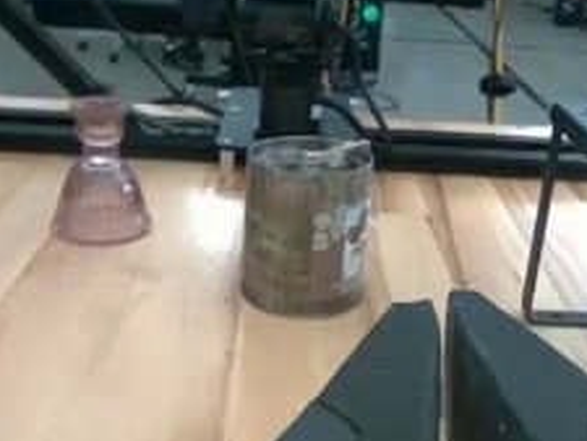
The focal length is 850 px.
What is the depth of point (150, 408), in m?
0.402
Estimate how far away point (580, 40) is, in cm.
427.9
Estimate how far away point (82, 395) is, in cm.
40.7
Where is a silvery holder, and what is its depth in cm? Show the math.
Position in the image: (309, 225)
Endpoints: (302, 315), (312, 135)
Span in the image = √((312 - 302)² + (315 - 135)²) = 180 px
True span ≈ 10.7 cm
Distance from the camera = focal length · true span / span in the image = 850 · 10.7 / 180 = 50.5 cm
